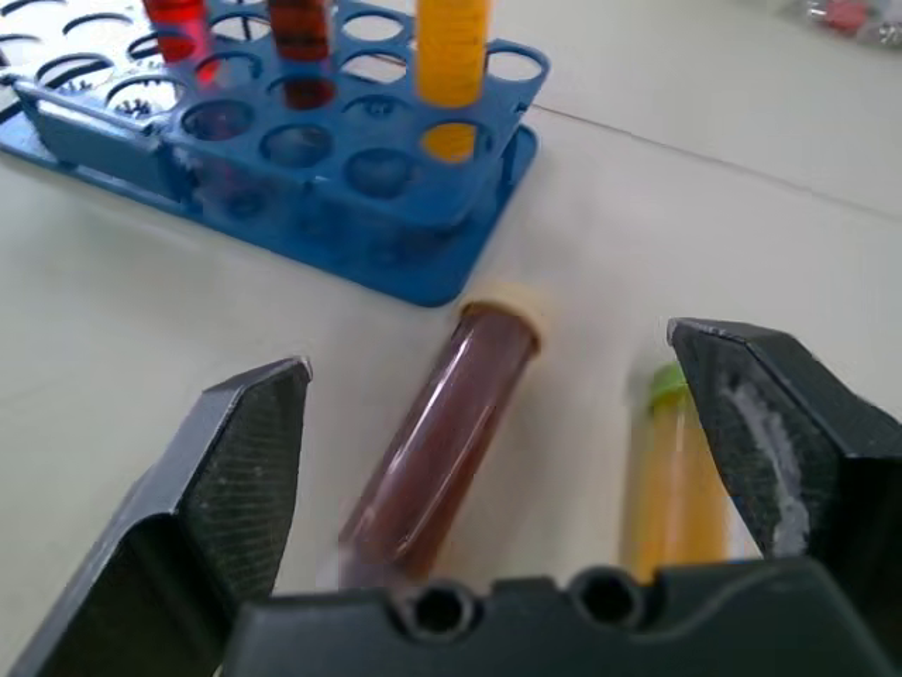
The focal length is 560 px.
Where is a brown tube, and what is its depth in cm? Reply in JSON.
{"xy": [392, 535], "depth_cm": 14.9}
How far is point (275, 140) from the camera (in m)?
0.210
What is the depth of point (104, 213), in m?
0.230
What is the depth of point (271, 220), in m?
0.227
